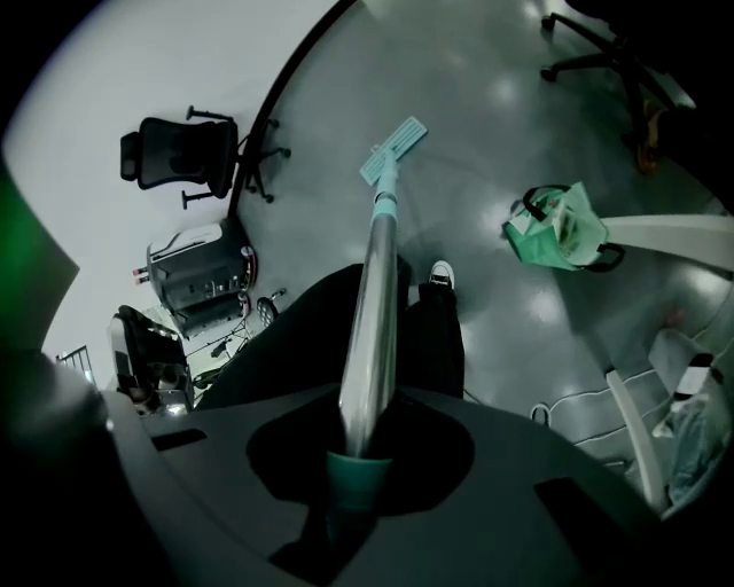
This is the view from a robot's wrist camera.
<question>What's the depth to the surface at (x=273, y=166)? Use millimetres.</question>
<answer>1159 mm</answer>
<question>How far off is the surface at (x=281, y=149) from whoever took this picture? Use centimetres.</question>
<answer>98.2 cm</answer>
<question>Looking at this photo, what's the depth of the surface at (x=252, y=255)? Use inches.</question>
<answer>65.8 in</answer>
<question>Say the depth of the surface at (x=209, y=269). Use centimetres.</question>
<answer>137.6 cm</answer>
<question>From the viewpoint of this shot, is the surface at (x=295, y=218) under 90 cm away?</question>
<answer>no</answer>
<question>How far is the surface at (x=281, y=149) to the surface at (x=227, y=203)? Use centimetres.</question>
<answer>114.7 cm</answer>
